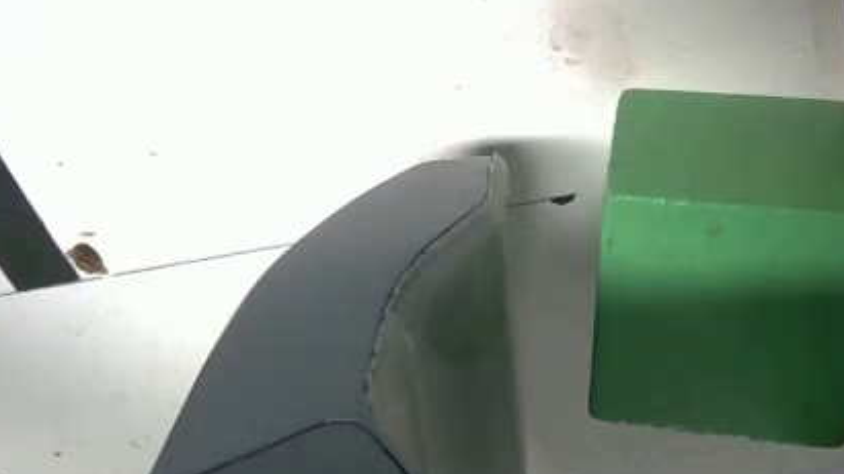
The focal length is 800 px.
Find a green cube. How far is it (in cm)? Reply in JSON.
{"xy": [756, 212], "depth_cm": 10.1}
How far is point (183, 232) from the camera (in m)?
0.173
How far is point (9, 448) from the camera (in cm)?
22.5
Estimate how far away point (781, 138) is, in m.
0.119
